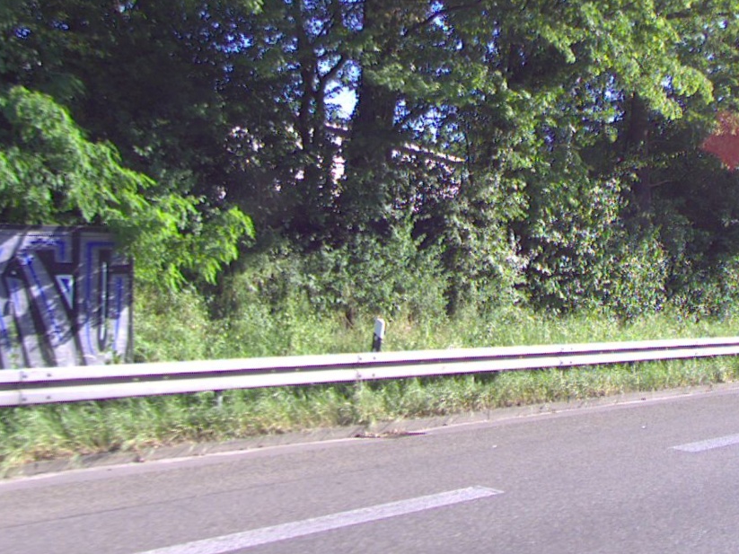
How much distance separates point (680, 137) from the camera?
73.3 feet

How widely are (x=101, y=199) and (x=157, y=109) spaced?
4667 mm

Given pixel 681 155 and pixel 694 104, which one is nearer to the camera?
pixel 694 104

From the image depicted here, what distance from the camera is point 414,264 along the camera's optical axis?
15.7 meters

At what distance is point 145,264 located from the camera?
11.3m

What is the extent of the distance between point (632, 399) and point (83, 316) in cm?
815

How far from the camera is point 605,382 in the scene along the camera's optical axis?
44.7 ft

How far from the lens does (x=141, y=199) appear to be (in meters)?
11.1

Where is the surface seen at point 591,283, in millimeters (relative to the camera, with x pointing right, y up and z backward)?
(4818, -135, -19608)

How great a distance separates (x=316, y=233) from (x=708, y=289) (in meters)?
11.0

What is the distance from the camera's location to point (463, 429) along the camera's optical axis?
1012 cm

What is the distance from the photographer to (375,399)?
10.5 meters

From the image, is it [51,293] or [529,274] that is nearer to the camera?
[51,293]

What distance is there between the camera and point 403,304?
51.0 feet

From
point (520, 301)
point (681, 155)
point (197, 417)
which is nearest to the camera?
point (197, 417)

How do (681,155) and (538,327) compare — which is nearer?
(538,327)

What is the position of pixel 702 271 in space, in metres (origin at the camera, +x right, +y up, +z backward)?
(8.15, 0.11, -22.13)

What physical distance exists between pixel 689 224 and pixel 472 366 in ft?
46.0

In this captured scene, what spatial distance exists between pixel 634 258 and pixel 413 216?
5.82 meters

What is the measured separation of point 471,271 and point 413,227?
4.75 ft

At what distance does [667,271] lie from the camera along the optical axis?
2168 centimetres

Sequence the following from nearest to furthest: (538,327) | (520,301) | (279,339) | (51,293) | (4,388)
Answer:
(4,388) → (51,293) → (279,339) → (538,327) → (520,301)

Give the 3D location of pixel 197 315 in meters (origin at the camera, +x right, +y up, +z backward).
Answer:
(-2.52, -0.55, -12.94)
